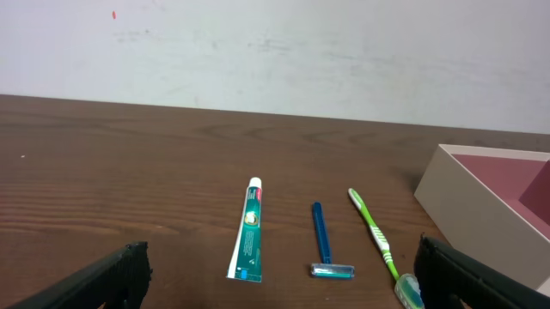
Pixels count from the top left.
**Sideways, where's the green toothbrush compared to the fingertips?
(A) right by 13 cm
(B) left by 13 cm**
A

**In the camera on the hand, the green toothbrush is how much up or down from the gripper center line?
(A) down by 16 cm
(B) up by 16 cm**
A

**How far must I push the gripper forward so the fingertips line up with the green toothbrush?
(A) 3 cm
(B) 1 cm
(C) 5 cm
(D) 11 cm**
D

